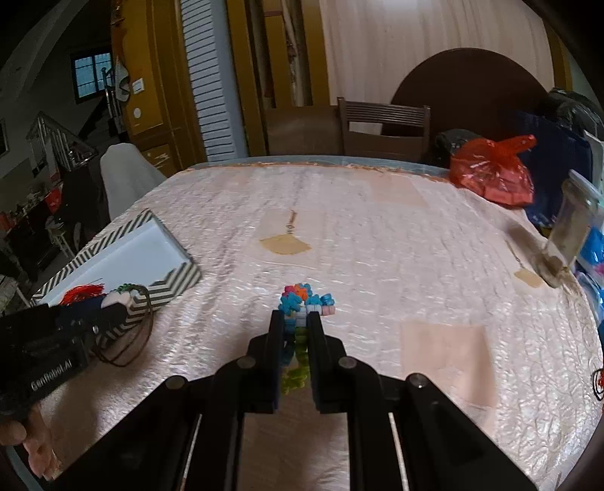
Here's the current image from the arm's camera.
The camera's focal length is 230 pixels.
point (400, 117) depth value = 734 mm
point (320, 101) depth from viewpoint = 865 mm
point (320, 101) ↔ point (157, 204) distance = 825 mm
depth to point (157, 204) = 493 mm
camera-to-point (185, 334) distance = 216 mm
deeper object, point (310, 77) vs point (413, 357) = point (310, 77)
